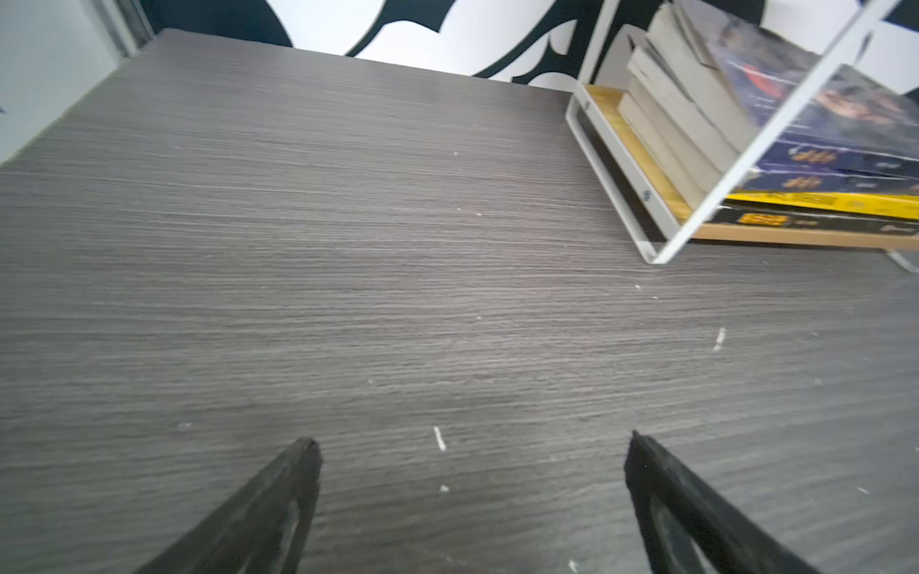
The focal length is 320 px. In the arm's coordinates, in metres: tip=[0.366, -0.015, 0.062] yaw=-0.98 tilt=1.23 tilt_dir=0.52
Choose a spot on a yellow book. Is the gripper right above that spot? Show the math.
Yellow book: pixel (844, 204)
Where the gripper would land: (449, 494)
Offset right in the picture ≈ 0.257 m
Offset up in the picture ≈ 0.153 m
Picture right, in the arm's axes = (cos(yaw), sin(yaw)) = (cos(-0.98), sin(-0.98)) = (0.557, -0.830)
Picture up, in the arm's axes = (-sin(yaw), cos(yaw)) = (0.830, 0.557)
Move = offset right × picture right + offset up × picture up = 0.257 × (0.557, -0.830) + 0.153 × (0.830, 0.557) = (0.270, -0.128) m
Target = tip + move = (0.366, -0.015) + (0.270, -0.128) = (0.636, -0.143) m
Length of the move = √(0.270² + (-0.128)²) = 0.299 m
Lined up (within 0.02 m)? 0.299 ≥ 0.02, so no
